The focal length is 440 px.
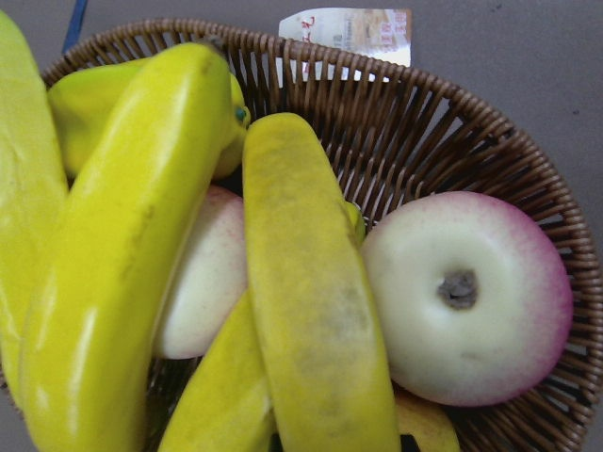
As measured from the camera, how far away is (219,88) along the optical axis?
0.533 feet

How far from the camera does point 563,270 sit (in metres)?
0.15

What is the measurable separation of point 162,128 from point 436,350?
117 mm

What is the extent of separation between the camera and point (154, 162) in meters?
0.14

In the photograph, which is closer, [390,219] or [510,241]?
[510,241]

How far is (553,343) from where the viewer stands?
13.8cm

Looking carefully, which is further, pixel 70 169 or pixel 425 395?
pixel 70 169

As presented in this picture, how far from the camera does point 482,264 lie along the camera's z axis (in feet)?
0.46

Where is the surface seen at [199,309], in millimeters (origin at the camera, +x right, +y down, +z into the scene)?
(-41, 34, 173)

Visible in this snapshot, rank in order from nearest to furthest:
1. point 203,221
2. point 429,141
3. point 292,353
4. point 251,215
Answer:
1. point 292,353
2. point 251,215
3. point 203,221
4. point 429,141

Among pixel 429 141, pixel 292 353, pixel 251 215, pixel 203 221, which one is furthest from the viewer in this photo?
pixel 429 141

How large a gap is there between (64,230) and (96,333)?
1.38 inches

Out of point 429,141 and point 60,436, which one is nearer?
point 60,436

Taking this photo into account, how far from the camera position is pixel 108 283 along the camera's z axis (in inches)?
5.42

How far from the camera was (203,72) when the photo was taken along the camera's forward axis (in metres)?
0.16

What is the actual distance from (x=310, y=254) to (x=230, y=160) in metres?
0.08

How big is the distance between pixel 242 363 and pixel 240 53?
0.14 m

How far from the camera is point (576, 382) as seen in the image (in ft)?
0.56

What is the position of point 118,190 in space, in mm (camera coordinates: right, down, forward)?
(-59, -11, 140)

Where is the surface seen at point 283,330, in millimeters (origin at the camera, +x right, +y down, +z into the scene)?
(-6, 32, 130)

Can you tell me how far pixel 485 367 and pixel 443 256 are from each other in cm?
3.7

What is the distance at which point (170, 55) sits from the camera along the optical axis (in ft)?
0.52

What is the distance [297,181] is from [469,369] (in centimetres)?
8.4
